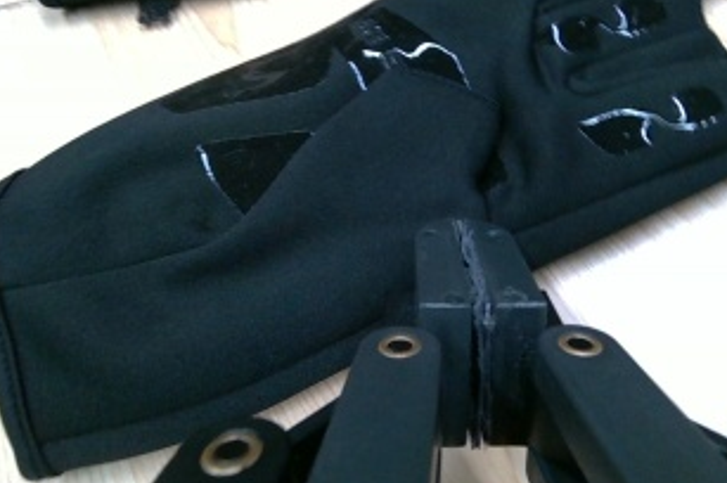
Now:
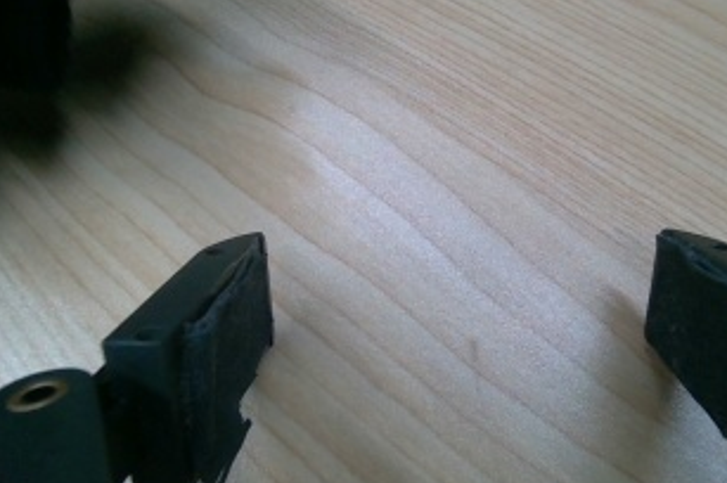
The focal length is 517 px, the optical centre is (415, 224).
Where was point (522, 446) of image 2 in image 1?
out of view
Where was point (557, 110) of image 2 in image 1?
out of view
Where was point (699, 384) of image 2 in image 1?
on the gripper
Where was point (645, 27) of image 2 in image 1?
out of view
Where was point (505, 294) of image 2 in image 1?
out of view
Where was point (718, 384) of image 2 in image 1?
on the gripper
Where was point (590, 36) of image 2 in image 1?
out of view
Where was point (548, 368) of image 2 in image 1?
out of view
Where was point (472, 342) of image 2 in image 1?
out of view
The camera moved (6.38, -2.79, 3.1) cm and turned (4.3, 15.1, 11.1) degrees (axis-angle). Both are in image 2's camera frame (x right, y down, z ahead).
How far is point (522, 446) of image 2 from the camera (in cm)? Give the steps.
Same point in image 1: out of view, so can't triangulate
Estimated depth ≈ 9.3 cm
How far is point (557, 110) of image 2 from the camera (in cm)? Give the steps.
Same point in image 1: out of view, so can't triangulate
Estimated depth ≈ 13.2 cm
